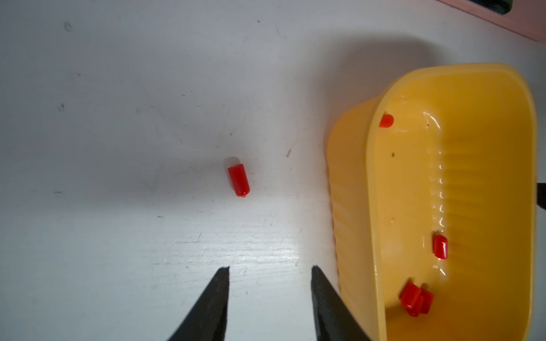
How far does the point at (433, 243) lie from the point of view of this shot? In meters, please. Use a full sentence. Seen from the camera, the point at (433, 243) lies at a depth of 0.213m.
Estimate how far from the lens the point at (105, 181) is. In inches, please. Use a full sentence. The depth of the point at (105, 181) is 5.2in.
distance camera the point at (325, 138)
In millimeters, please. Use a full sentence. In this image, the depth of the point at (325, 138) is roughly 172mm.
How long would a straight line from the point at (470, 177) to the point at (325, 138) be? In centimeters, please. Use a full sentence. The real-world distance between the point at (470, 177) and the point at (325, 138) is approximately 15.2cm.
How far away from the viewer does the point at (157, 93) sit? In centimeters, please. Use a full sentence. The point at (157, 93) appears at a camera distance of 13.6cm.
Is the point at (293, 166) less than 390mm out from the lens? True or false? true
